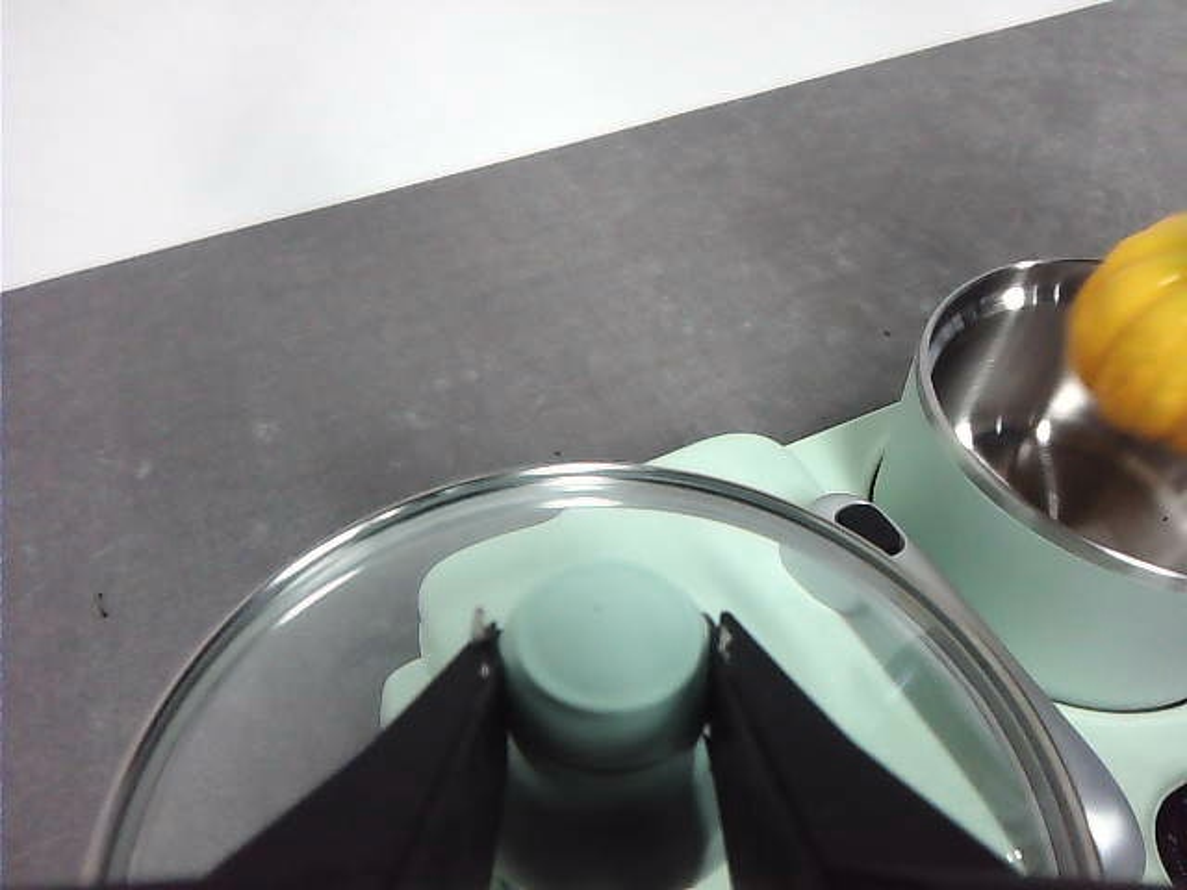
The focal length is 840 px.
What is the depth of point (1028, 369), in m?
0.366
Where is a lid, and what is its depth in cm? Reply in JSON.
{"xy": [340, 666], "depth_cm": 16.9}
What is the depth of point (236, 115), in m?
0.540
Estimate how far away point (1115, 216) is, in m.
0.603
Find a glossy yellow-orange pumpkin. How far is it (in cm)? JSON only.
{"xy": [1126, 325], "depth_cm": 28.1}
